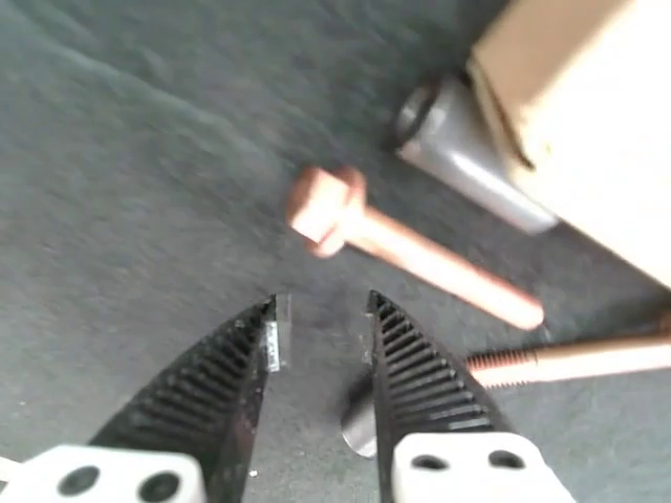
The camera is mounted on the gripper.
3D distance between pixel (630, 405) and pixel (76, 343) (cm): 18
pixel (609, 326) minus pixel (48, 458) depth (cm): 5
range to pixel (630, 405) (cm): 13
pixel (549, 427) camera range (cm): 14
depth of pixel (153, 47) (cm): 10
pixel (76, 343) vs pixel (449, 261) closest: pixel (449, 261)
